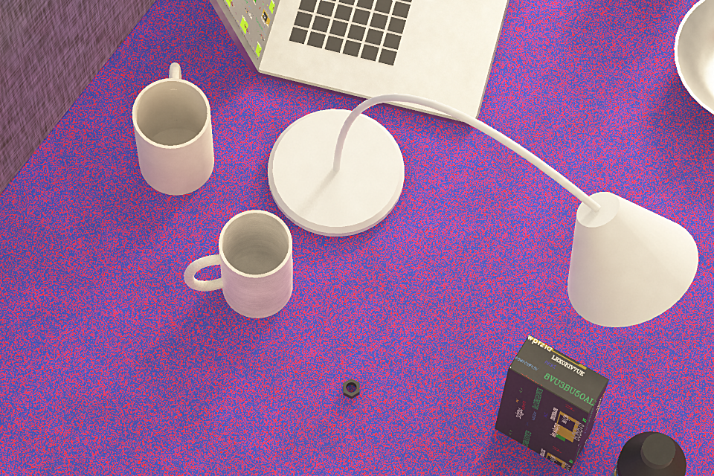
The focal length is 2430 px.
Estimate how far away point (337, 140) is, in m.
2.372
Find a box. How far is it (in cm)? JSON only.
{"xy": [550, 402], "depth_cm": 221.0}
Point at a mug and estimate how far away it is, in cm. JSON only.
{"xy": [173, 125], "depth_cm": 246.1}
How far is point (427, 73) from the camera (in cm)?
248.9
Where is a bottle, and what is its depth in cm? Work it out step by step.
Location: (651, 457)
Edges: (619, 453), (683, 453)
Size in the image = 683 - 619 = 64 px
Real size ~ 5.9 cm
Depth = focal length * real size / size in the image = 2430 * 5.9 / 64 = 224.0 cm
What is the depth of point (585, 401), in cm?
218.2
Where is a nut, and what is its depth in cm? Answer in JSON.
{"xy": [351, 383], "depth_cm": 236.4}
